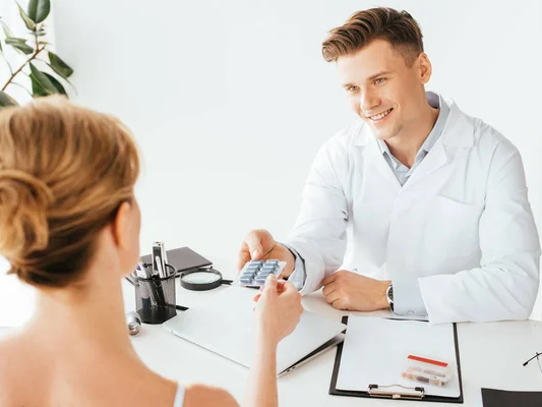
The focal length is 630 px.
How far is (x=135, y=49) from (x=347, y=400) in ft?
6.64

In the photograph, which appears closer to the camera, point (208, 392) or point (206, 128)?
point (208, 392)

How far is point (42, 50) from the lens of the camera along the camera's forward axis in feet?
8.00

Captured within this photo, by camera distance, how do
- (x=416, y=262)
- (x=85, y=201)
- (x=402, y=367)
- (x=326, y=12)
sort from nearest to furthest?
(x=85, y=201), (x=402, y=367), (x=416, y=262), (x=326, y=12)

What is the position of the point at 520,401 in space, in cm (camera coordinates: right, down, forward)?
(42, 34, 107)

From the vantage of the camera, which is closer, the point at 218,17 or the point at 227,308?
the point at 227,308

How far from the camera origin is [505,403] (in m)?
1.07

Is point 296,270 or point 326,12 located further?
point 326,12

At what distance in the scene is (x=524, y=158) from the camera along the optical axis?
7.94ft

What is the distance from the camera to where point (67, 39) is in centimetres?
270

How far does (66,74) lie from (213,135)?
0.65 m

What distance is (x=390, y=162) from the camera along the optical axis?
6.09ft

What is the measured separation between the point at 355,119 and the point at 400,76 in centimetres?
82

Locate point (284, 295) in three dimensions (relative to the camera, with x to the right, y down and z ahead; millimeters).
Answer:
(24, 164, 1129)

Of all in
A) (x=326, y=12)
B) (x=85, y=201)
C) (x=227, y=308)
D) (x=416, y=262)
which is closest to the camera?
(x=85, y=201)

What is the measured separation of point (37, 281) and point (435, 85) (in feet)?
6.64

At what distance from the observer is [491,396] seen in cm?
109

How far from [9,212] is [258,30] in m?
2.07

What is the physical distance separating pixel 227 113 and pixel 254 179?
307 mm

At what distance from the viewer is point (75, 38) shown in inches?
106

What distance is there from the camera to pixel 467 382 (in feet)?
3.73

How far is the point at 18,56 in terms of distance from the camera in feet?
8.14

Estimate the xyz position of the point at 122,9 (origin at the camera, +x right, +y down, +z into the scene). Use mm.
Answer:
(-619, -807, 2657)
